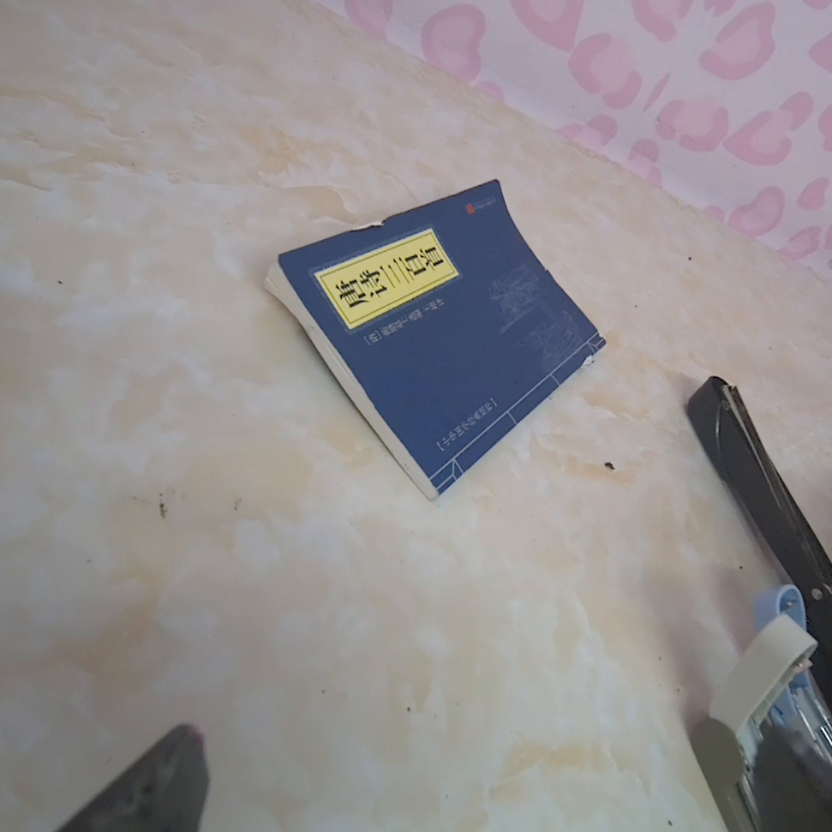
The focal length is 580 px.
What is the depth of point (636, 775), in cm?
25.5
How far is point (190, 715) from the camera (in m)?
0.193
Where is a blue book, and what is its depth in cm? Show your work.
Location: (441, 321)
Edge pixels: (375, 224), (521, 419)
Span in pixels = sqrt((521 - 375)^2 + (419 - 224)^2) = 244 px
True span: about 12.7 cm
Distance = focal length * true span / span in pixels = 580 * 12.7 / 244 = 30.2 cm
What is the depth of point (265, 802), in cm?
19.0
